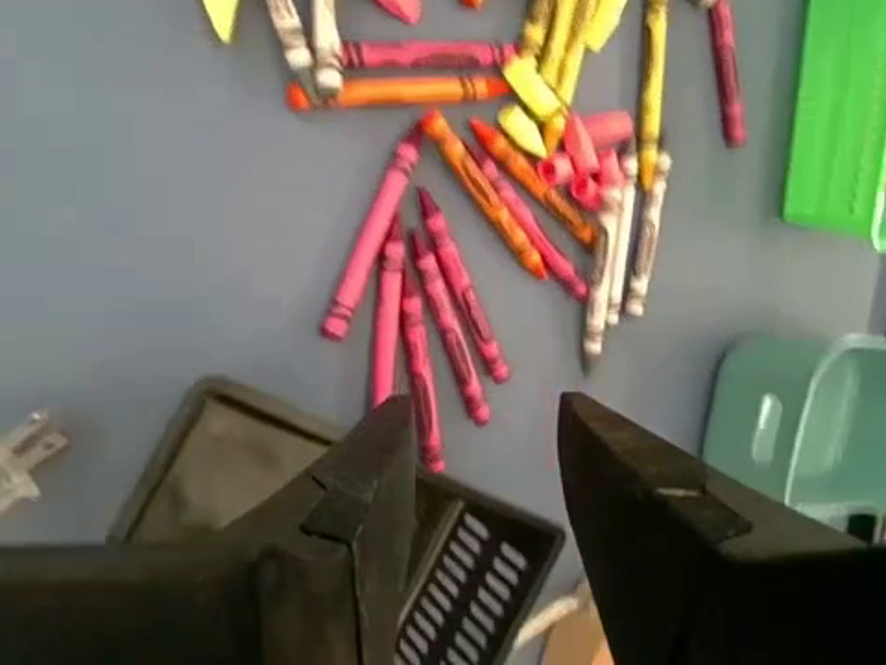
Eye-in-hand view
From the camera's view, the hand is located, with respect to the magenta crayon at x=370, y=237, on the right.
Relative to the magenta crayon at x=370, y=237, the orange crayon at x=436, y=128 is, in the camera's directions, 2.5 cm to the right, 4.2 cm up and 0.1 cm forward.
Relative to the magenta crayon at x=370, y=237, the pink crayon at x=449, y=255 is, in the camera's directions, 3.1 cm to the right, 0.5 cm down and 1.6 cm forward.
